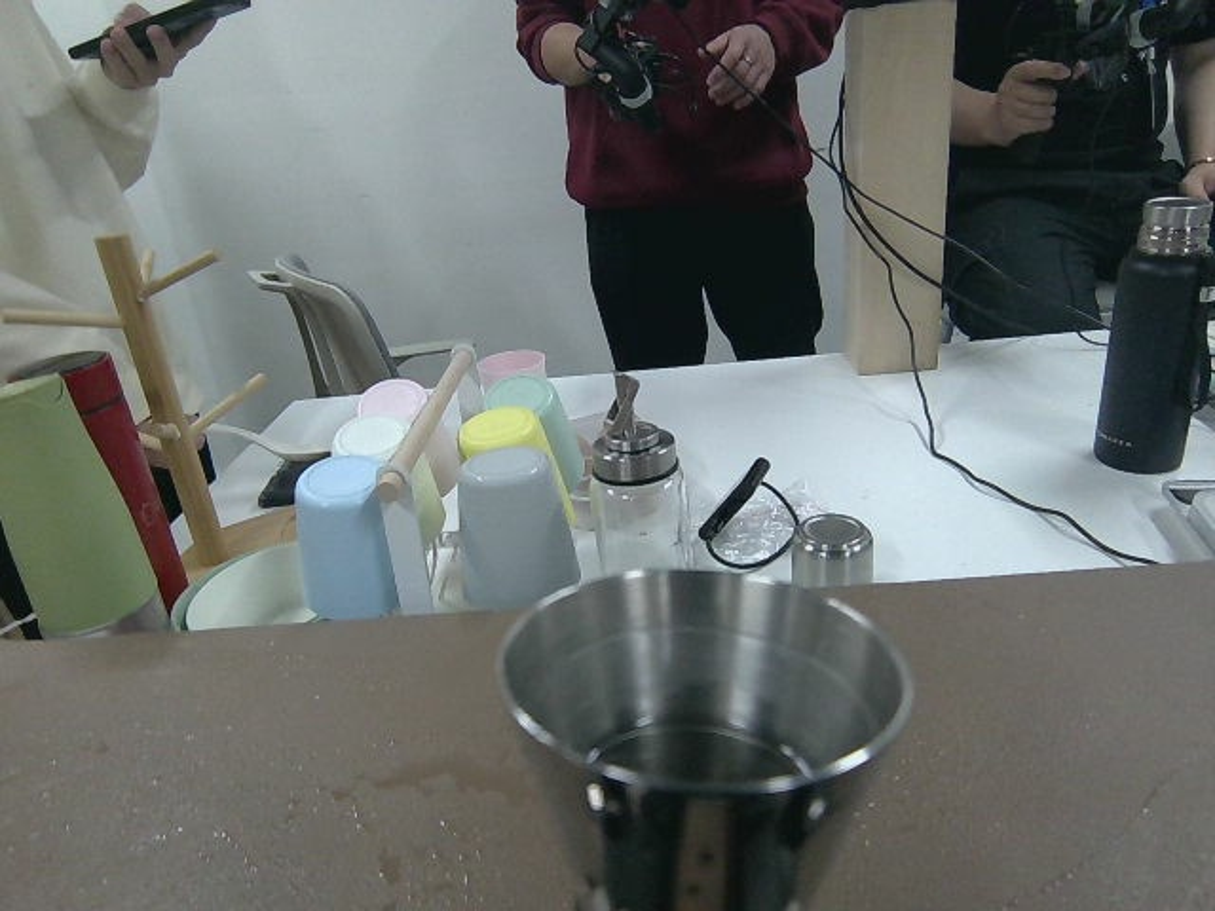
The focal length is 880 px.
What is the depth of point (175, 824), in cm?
36.5
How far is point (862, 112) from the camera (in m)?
0.931
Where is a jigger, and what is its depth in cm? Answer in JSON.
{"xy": [707, 716], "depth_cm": 23.8}
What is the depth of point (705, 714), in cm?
23.8
